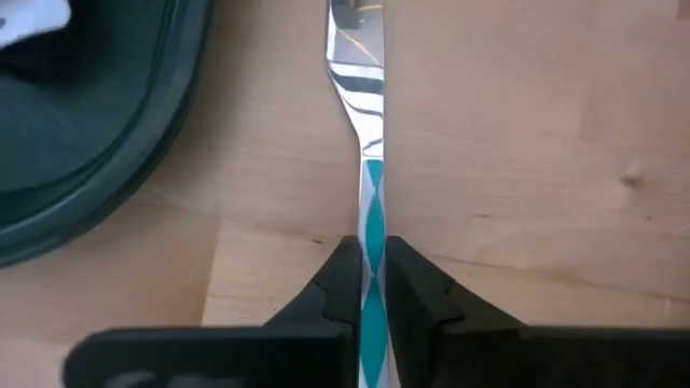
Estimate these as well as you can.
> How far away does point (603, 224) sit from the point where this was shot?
Somewhere near 9.9cm.
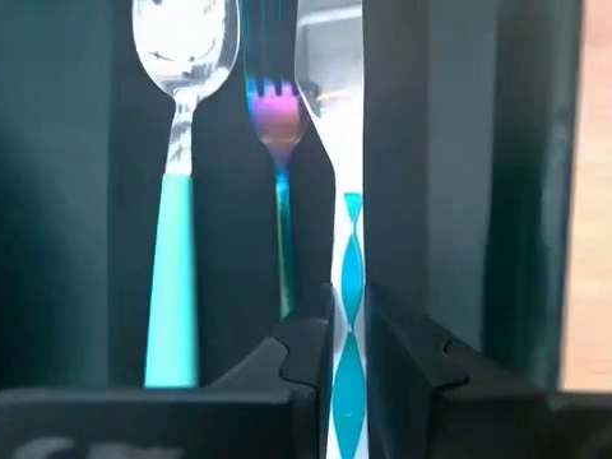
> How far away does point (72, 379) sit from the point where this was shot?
Somewhere near 16.2cm.
